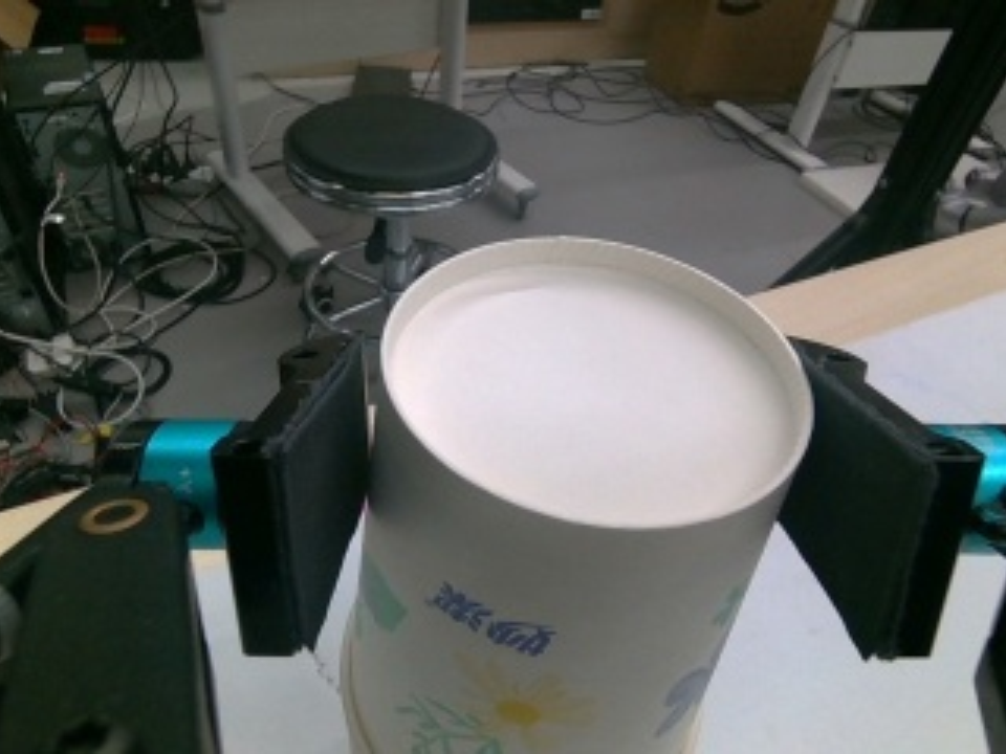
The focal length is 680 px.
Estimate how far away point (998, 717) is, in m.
0.067
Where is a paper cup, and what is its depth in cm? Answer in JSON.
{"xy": [592, 409], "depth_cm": 7.6}
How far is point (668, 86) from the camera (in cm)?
235.5
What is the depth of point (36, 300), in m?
1.171
